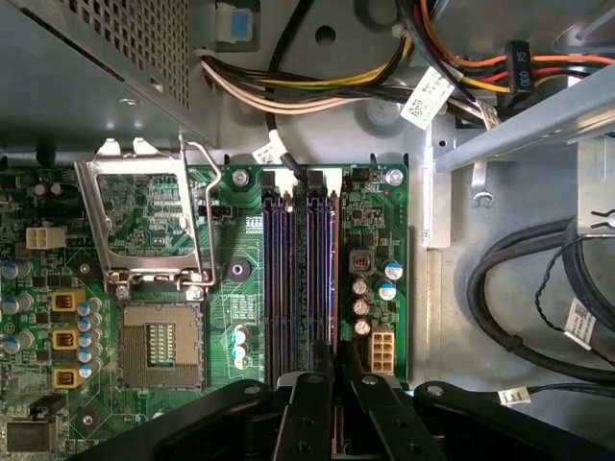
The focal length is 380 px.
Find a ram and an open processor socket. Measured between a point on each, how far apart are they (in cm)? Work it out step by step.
Ram: at (335, 289), depth ≈ 16.5 cm
Open processor socket: at (159, 340), depth ≈ 18.2 cm
Difference in the image plane ≈ 8.8 cm
Depth difference = 18.2 - 16.5 = 1.7 cm
Straight-line distance = √(difference in the image plane² + depth difference²) = √(8.8² + 1.7²) = 9.0 cm
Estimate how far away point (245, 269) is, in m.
0.18
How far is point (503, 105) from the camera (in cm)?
15.6
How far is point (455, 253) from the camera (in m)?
0.19
